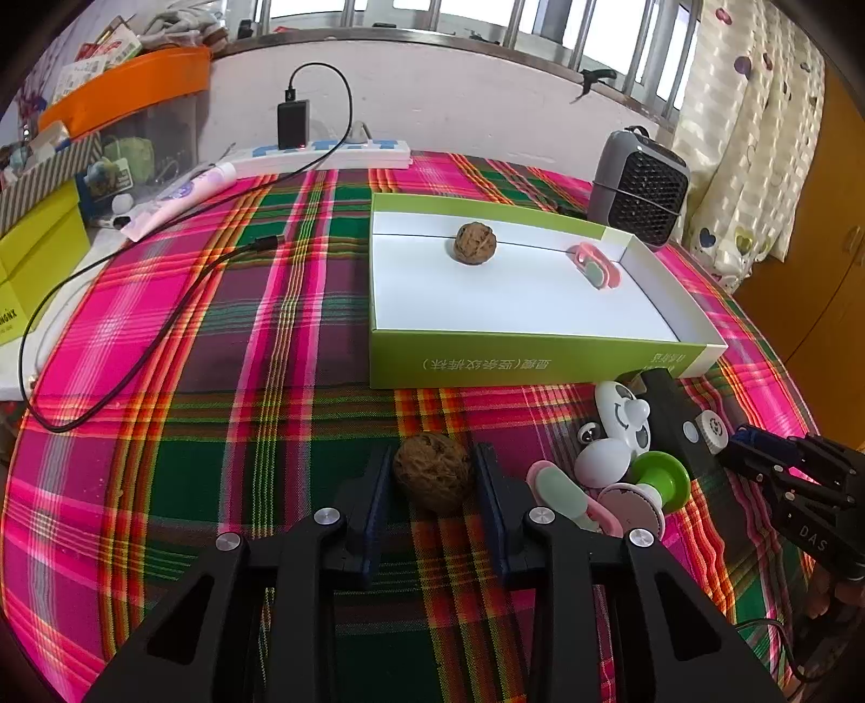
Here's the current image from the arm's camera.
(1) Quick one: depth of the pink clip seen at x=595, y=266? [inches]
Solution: 9.2 in
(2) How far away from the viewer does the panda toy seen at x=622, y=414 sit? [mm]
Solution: 133 mm
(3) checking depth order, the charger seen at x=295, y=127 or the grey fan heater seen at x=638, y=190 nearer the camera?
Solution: the grey fan heater
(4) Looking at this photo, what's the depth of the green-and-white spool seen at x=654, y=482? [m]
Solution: 0.109 m
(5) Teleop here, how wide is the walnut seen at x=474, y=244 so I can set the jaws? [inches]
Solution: 1.1 in
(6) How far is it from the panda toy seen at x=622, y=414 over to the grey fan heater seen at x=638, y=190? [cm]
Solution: 27.8 cm
